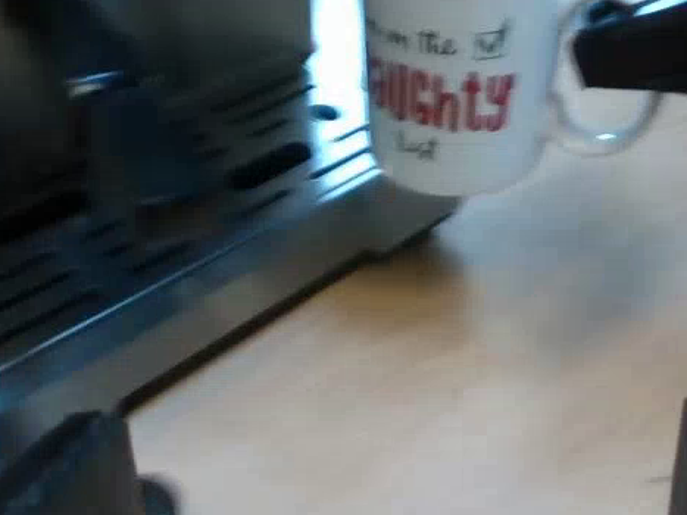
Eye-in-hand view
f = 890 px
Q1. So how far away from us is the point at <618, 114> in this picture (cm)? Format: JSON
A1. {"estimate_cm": 63.5}

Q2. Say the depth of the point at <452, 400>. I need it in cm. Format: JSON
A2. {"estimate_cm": 42.2}

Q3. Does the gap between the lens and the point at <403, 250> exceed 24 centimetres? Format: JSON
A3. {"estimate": true}

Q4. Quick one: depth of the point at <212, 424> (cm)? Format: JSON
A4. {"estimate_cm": 40.0}

